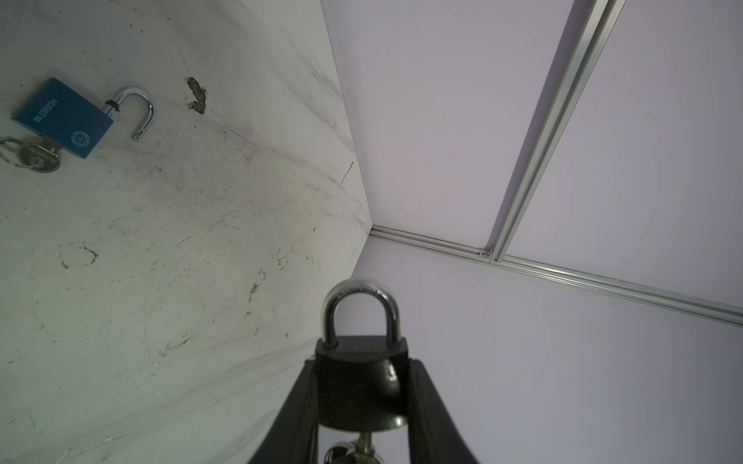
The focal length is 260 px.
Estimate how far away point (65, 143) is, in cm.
18.0
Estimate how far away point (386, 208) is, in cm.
81.4
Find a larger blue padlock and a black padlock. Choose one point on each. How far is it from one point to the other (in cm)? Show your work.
Larger blue padlock: at (58, 113), depth ≈ 17.5 cm
Black padlock: at (362, 364), depth ≈ 8.5 cm
Difference in the image plane ≈ 23.4 cm
Depth difference = 17.5 - 8.5 = 9.0 cm
Distance = sqrt(difference in the image plane^2 + depth difference^2) = sqrt(23.4^2 + 9.0^2) = 25.1 cm
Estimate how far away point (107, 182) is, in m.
0.22
